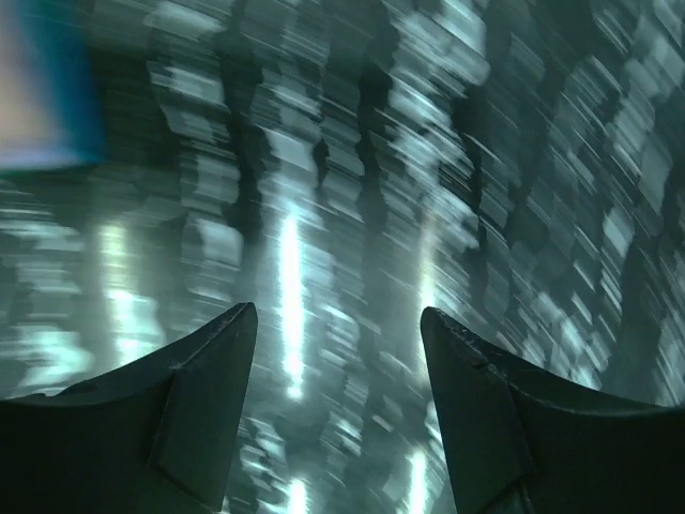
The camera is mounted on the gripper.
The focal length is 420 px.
**Question:** Looking at this photo, is the point at (429, 435) or the point at (356, 246) farther from where the picture was taken?
A: the point at (429, 435) B: the point at (356, 246)
**Answer:** A

**Question:** By what amount is the point at (612, 361) deeper than the point at (583, 186)?
A: 60 millimetres B: 103 millimetres
**Answer:** A

**Question:** Order the point at (419, 304) and the point at (92, 64) by distance to the camera: which is closest?
A: the point at (419, 304) B: the point at (92, 64)
**Answer:** B

